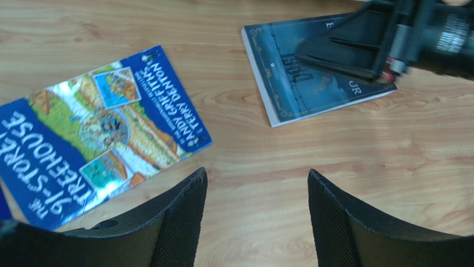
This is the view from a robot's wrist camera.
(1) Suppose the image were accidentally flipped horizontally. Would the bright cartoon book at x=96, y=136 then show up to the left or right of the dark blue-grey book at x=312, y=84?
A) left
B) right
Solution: B)
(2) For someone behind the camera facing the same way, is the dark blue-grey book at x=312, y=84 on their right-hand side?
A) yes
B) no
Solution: A)
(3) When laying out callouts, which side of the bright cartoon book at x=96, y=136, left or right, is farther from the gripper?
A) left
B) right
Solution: A)
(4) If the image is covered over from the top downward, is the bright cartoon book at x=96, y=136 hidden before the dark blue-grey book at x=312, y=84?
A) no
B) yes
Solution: A)
